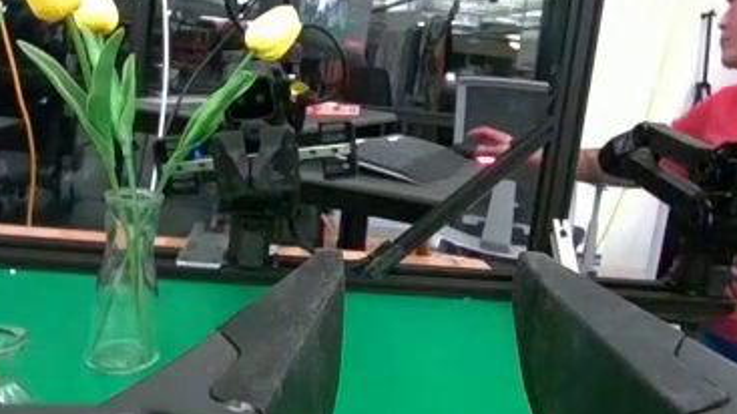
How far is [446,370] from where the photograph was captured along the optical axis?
0.607 metres

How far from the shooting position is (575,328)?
0.081 m

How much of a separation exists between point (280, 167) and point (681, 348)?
545mm

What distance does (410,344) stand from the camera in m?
0.655

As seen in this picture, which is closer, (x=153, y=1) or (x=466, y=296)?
(x=466, y=296)

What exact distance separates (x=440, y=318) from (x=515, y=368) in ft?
0.393

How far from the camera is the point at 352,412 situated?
521 millimetres

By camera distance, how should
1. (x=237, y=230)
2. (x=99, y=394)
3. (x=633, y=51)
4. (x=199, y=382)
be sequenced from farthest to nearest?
(x=633, y=51) > (x=237, y=230) > (x=99, y=394) > (x=199, y=382)

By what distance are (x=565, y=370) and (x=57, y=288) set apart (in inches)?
27.49

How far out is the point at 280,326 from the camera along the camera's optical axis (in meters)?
0.076

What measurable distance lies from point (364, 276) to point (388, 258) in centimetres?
3.8

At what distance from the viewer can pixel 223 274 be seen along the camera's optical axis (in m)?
0.752

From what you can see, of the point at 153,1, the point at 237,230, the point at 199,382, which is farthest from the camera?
the point at 153,1

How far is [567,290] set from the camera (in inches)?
3.46

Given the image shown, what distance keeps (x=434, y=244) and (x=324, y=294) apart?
36.46 inches

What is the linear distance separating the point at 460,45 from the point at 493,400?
11.051ft

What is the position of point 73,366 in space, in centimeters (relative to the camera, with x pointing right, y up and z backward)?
(-24.0, -12.9, -53.7)

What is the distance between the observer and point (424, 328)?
0.697 m

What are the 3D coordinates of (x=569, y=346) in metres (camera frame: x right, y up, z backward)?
(0.025, -0.017, -0.083)

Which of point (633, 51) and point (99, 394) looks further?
point (633, 51)

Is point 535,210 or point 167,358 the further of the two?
point 535,210

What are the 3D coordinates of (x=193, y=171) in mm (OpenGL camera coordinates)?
(-163, 33, -608)

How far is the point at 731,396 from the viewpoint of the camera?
6.1 centimetres
